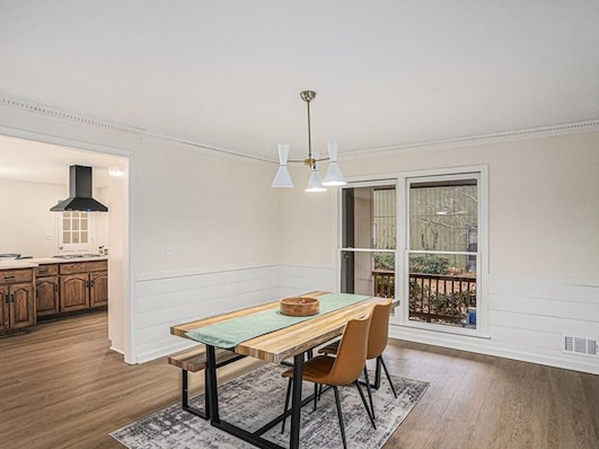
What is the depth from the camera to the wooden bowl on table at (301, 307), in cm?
296.6
